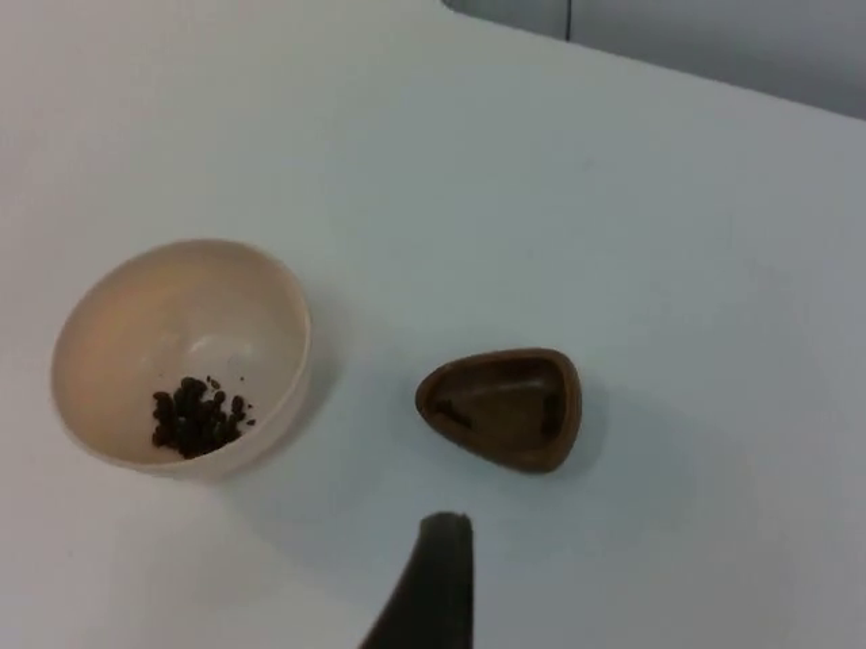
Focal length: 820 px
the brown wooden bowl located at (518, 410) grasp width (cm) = 6.6
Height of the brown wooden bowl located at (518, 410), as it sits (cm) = 2.7
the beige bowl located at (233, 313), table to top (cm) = 6.8
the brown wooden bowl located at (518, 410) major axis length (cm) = 9.3
